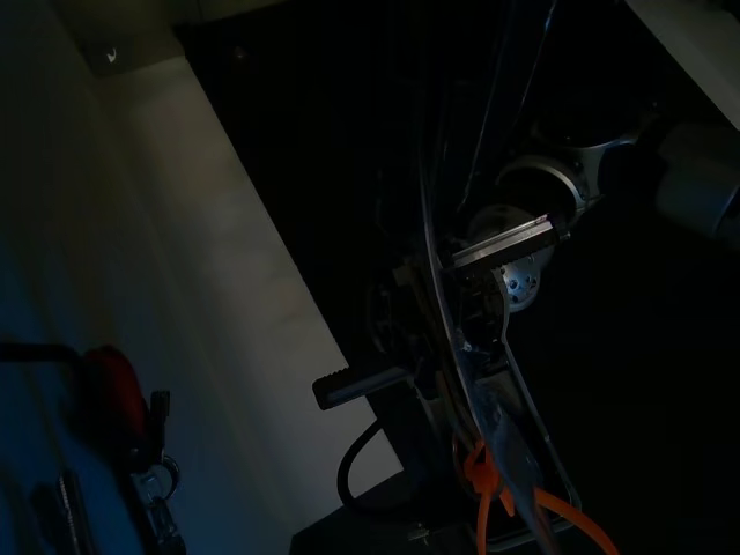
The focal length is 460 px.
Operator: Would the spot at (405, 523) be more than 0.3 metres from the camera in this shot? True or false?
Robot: False.
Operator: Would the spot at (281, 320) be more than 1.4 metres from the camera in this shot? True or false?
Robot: False.
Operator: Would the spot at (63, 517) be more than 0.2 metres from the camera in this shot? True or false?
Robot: False.
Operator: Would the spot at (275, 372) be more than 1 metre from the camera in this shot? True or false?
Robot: False.
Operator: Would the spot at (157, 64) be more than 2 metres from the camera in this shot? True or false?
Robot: False.
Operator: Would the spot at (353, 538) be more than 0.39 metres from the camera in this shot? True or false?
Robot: True.
